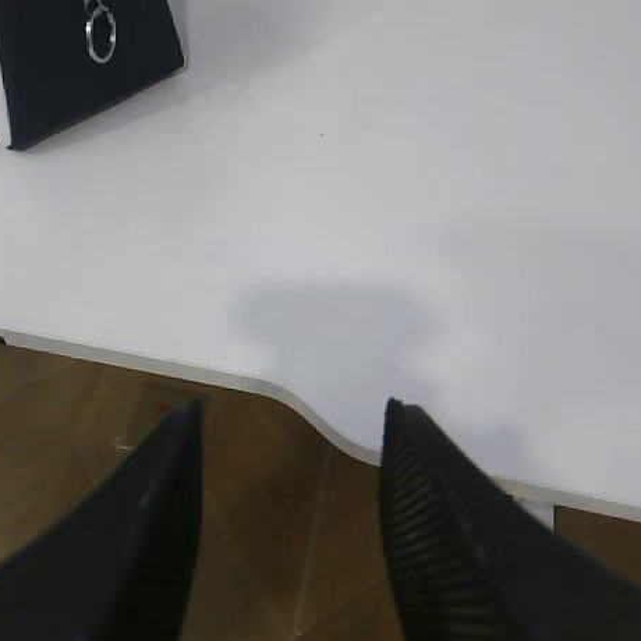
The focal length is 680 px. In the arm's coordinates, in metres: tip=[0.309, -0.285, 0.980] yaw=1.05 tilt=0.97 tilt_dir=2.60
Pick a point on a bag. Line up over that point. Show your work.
Bag: pixel (25, 66)
Where the gripper would land: (275, 609)
Gap right in the picture ≈ -0.135 m
Gap up in the picture ≈ 0.274 m
Picture right, in the arm's axes = (cos(yaw), sin(yaw)) = (cos(1.05), sin(1.05)) = (0.498, 0.867)
Picture up, in the arm's axes = (-sin(yaw), cos(yaw)) = (-0.867, 0.498)
Move = gap right · picture right + gap up · picture up = -0.135 · (0.498, 0.867) + 0.274 · (-0.867, 0.498) = (-0.305, 0.019) m
Target = tip + move = (0.309, -0.285) + (-0.305, 0.019) = (0.004, -0.266) m
Distance to move = √((-0.305)² + 0.019²) = 0.306 m
Lined up to begin with (within 0.02 m)? 0.306 ≥ 0.02, so no
